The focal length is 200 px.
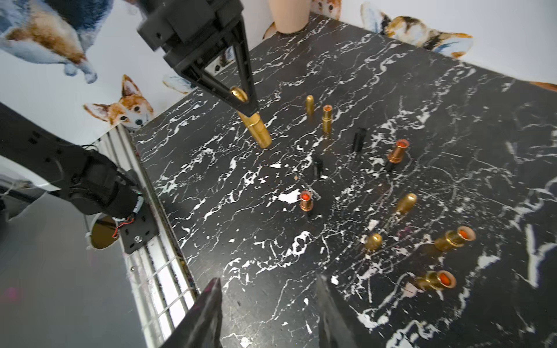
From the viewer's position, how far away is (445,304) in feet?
0.83

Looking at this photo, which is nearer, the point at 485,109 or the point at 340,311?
the point at 340,311

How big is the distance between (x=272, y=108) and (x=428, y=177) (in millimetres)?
346

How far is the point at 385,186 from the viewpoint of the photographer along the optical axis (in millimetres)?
340

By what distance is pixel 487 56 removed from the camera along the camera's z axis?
41.1 cm

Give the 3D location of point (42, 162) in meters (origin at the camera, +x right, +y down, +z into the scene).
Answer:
(-0.313, -0.017, 0.266)

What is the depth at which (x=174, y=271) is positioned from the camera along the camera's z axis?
35.8 cm

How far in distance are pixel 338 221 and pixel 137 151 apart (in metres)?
0.55

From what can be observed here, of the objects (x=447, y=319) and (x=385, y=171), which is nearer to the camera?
(x=447, y=319)

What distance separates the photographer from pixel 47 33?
42.1 cm

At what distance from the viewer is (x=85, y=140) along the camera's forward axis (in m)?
0.58

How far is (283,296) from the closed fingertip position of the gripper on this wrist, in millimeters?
237

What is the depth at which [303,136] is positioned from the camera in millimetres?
430

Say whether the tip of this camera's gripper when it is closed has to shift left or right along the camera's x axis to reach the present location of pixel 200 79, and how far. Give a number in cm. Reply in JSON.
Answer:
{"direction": "left", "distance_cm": 5.5}

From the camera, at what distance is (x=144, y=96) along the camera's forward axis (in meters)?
0.60

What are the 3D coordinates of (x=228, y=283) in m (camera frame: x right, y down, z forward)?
(-0.070, 0.167, 0.323)

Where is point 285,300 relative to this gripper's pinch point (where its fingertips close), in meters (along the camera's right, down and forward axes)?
(0.023, 0.125, 0.200)

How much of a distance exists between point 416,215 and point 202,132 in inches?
19.04

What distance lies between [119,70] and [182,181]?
36.1 cm

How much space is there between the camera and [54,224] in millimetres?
467

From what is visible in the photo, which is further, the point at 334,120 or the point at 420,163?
the point at 334,120

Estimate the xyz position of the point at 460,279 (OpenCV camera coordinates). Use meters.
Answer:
(0.258, 0.130, 0.262)

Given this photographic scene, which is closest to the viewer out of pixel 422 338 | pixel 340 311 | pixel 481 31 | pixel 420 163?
pixel 340 311

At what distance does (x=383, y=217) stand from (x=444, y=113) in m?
0.24

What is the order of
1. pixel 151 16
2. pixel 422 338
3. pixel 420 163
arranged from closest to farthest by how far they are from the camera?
pixel 151 16 → pixel 422 338 → pixel 420 163

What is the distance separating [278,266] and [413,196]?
229mm

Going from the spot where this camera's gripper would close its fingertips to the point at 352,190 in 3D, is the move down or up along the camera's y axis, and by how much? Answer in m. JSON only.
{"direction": "up", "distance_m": 0.026}
